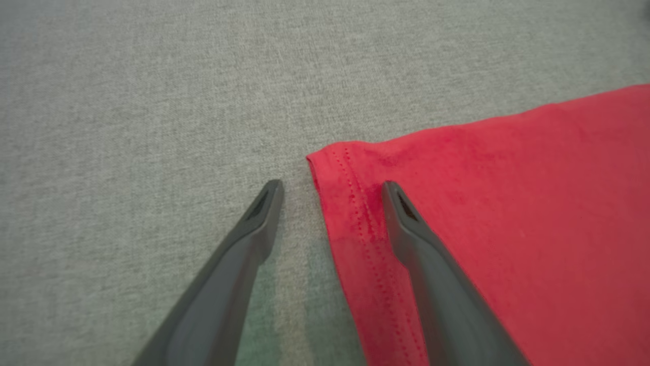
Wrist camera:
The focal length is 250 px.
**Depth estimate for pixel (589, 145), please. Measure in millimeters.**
I'd say 115 millimeters.

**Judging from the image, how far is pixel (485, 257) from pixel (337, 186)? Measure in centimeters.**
It's about 6.5 centimeters.

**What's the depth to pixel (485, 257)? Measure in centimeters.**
That's 9.6 centimeters.

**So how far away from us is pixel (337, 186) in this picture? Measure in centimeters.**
About 10.3 centimeters.

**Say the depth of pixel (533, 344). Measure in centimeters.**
Close to 8.5 centimeters.

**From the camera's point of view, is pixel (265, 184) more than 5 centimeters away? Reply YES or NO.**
YES

